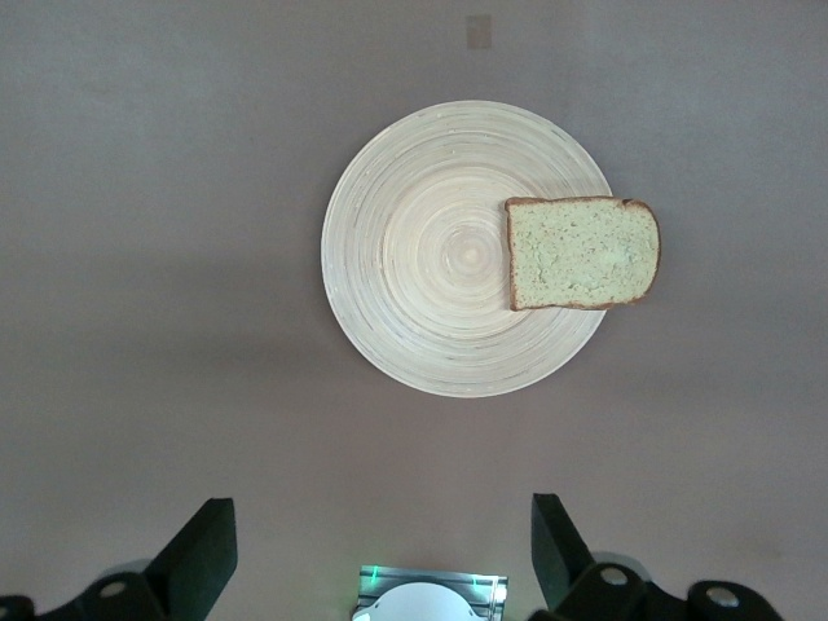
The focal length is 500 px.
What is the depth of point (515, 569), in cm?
65.6
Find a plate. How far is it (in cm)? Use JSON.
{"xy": [415, 251], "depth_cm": 53.8}
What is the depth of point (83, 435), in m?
0.622
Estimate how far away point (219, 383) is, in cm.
59.8
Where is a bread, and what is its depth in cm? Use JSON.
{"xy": [588, 251], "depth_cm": 48.9}
